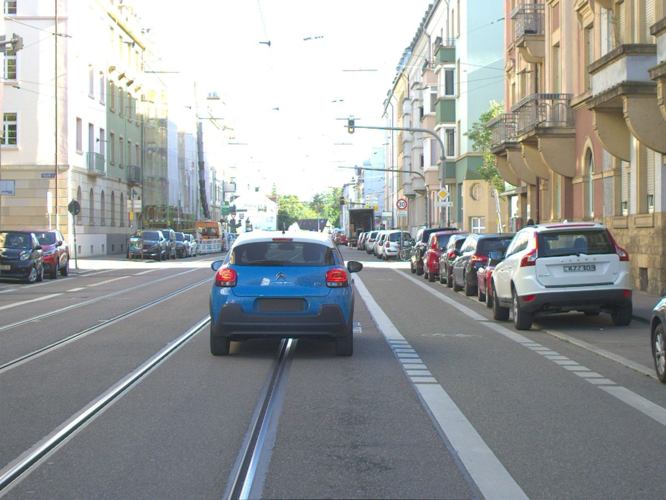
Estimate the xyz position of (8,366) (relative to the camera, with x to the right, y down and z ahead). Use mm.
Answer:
(-3629, 1293, 15982)

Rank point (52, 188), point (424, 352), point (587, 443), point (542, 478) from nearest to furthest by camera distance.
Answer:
point (542, 478) < point (587, 443) < point (424, 352) < point (52, 188)

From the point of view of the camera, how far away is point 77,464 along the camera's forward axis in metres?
9.22

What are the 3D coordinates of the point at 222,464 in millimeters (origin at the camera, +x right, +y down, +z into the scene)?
(-720, 1379, 9263)

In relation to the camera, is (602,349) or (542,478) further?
(602,349)

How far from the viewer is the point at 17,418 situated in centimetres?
1152

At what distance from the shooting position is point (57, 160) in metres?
71.7

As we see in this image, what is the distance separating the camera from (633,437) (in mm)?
10705

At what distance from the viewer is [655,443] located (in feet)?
34.2

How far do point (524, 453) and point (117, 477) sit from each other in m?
2.86

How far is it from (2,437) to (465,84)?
68837 mm

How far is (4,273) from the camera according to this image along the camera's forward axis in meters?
38.5

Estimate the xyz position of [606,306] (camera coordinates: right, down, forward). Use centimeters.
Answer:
(424, 87, 2210)

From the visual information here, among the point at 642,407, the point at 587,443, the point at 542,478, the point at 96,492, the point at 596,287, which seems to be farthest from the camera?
the point at 596,287

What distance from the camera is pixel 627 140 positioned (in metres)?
32.4

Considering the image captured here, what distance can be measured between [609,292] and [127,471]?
14018 mm

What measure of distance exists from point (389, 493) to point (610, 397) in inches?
216

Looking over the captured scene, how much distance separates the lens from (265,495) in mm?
8252

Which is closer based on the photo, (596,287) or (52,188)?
(596,287)

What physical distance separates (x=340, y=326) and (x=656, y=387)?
3.60 metres

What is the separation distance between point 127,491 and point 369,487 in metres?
1.44

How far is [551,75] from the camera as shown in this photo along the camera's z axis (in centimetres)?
4742
